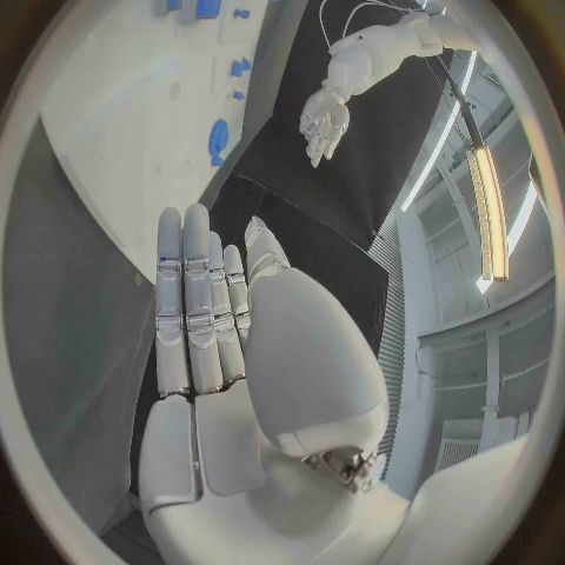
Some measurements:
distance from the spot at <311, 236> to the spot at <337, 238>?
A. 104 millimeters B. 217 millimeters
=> B
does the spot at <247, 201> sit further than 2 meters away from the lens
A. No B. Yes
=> A
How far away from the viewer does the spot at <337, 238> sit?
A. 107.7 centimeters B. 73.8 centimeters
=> A
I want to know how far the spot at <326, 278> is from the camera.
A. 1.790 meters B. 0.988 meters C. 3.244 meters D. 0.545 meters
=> B
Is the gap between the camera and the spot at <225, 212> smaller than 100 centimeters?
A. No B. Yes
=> B
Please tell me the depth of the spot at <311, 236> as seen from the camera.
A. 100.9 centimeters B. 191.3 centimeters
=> A
